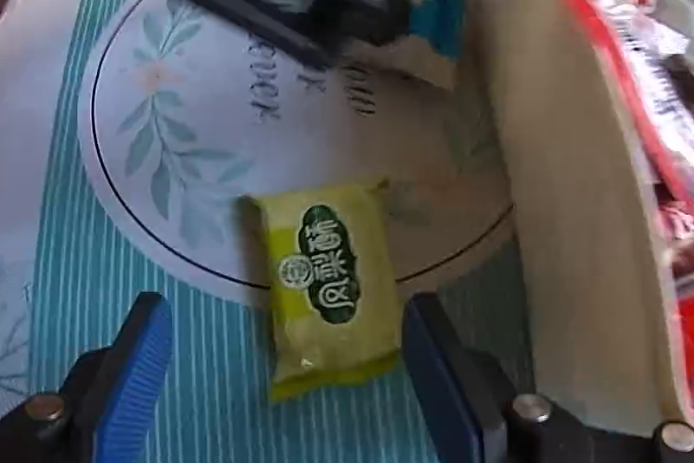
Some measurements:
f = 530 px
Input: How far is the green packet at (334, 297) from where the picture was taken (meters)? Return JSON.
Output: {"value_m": 0.157}
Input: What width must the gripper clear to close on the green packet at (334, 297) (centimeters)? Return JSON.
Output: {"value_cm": 3.8}
